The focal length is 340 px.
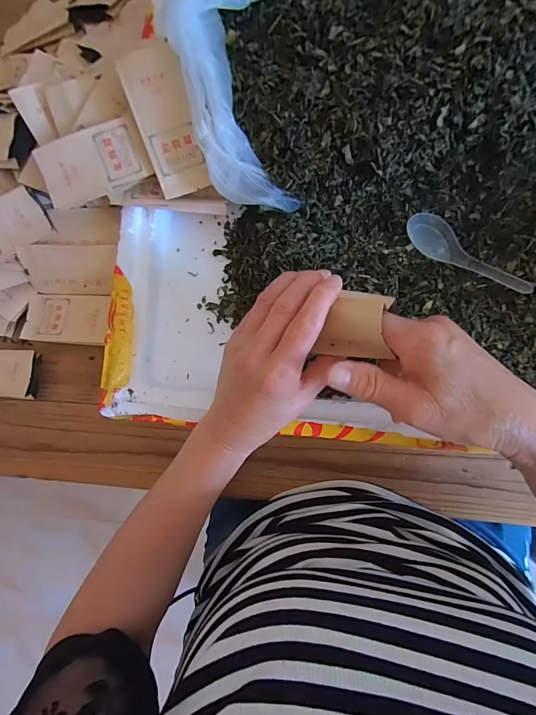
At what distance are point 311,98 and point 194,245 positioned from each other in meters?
0.166

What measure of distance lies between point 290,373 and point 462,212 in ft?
0.758

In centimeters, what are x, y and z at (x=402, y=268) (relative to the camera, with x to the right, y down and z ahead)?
(12.5, -8.4, 32.1)

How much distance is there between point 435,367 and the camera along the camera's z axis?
195 mm

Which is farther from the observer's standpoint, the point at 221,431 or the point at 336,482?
the point at 336,482

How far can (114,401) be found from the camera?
312 mm

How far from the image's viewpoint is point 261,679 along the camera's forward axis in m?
0.161

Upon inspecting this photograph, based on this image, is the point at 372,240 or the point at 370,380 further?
the point at 372,240

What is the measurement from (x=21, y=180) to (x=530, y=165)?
464mm

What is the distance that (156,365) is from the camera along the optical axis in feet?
1.119

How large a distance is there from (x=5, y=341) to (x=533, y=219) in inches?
21.71

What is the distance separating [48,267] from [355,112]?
1.068 ft

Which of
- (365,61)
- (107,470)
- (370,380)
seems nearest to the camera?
(370,380)

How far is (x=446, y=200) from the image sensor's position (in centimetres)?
30.6

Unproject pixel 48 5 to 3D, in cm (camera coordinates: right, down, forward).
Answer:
(-28.3, -45.4, 44.2)

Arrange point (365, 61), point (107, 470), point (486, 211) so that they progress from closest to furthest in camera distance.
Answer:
point (365, 61), point (486, 211), point (107, 470)

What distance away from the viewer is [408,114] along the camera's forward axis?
9.83 inches

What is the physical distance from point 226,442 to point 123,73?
1.020 ft

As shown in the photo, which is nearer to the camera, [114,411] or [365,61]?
[365,61]

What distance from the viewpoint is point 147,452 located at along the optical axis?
361 millimetres

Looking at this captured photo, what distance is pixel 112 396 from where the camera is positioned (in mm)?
310

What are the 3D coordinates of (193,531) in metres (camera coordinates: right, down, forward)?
(-0.063, 0.146, 0.288)

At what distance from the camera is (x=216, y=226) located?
35.6 centimetres
